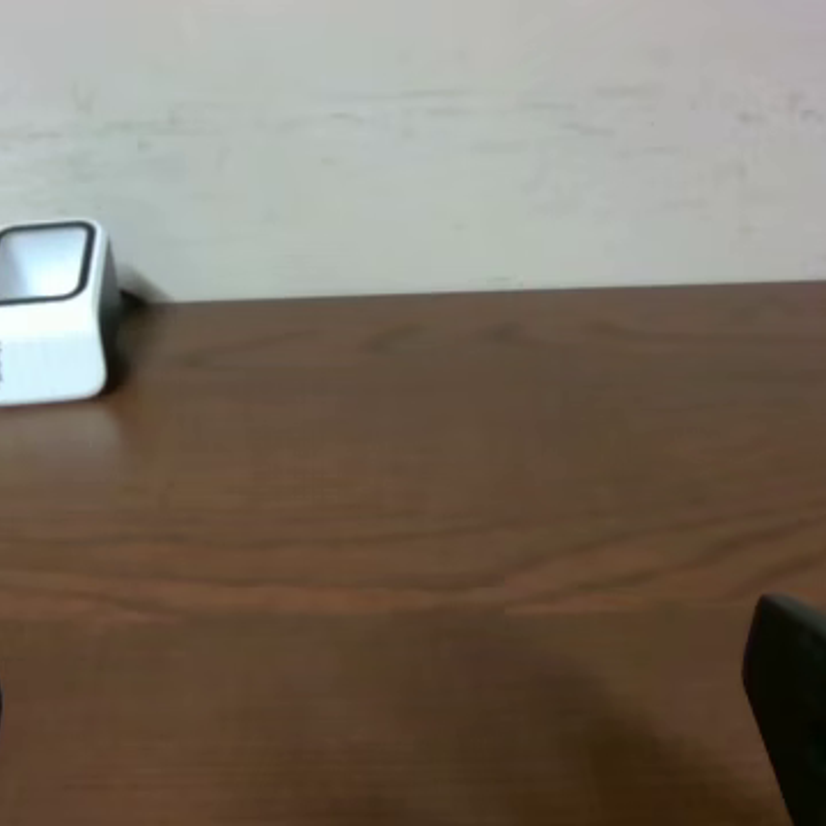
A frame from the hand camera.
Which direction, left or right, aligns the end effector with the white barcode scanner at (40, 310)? It's left for the white barcode scanner at (40, 310).
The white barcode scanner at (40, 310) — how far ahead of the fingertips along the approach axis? Around 37.1 cm forward.
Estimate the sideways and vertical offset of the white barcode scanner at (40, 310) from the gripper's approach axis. The gripper should go 19.6 cm left and 6.4 cm down.
